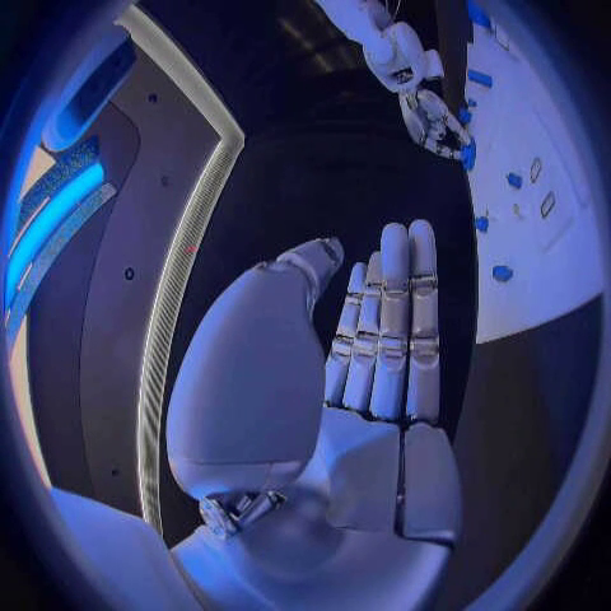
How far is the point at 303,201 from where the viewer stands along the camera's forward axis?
2.954ft

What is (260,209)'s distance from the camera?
1036 mm

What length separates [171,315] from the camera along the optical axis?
1.137m

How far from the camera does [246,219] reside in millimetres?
1075

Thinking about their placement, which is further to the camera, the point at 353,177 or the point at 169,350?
the point at 169,350

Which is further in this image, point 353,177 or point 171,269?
point 171,269

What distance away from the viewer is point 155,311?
1.042 metres

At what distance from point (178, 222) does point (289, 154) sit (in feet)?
3.149

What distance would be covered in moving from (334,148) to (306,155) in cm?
19.0

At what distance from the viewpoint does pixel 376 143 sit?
76.4 cm

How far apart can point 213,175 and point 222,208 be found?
1.075 feet

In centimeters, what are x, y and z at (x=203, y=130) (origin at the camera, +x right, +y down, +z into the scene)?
(-94.2, -127.4, 110.1)

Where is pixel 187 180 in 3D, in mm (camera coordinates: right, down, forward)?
(-1000, -849, 1115)

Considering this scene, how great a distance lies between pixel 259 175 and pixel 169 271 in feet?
2.975

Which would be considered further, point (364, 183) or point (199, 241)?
point (199, 241)

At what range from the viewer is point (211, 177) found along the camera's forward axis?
125.5cm

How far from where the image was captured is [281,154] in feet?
3.541

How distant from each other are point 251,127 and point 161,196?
38.80 inches

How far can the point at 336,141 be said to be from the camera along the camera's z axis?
894 mm

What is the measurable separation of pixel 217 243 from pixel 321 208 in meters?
0.802

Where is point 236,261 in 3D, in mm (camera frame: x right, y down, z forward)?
(-445, -227, 1028)
